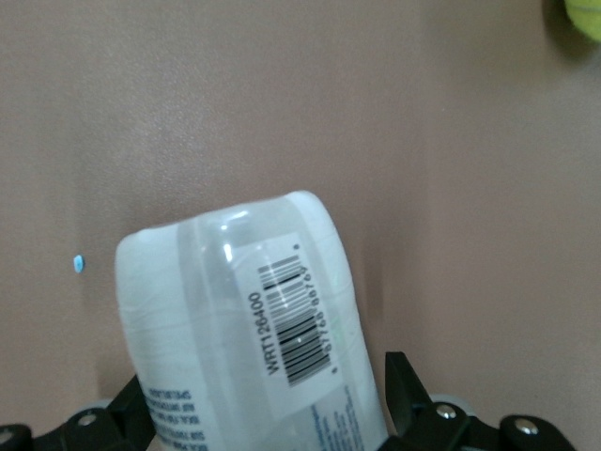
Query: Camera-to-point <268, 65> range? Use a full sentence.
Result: Point <268, 65> is at a depth of 15.9 cm.
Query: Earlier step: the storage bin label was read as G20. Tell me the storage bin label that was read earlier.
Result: Bin label G20
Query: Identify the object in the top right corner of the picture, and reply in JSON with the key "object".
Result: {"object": "yellow-green ball"}
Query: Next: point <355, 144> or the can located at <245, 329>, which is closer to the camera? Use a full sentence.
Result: Looking at point <355, 144> and the can located at <245, 329>, the camera sits closer to the can located at <245, 329>.
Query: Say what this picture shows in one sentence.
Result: A white, plastic-wrapped roll with a barcode label sits between black gripper fingers above a plain brownish surface.
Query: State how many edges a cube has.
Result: A cube has 12 edges.
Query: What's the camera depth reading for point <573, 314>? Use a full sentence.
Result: In camera coordinates, point <573, 314> has a depth of 19.0 cm.
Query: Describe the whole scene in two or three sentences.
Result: A white roll in clear plastic, with a barcode label and printed blue text, is at the bottom of the view between two black gripper fingers. A tiny blue object lies to its left, and part of a yellow-green ball shows at the top right. The surface behind them is a plain, slightly shiny brown.
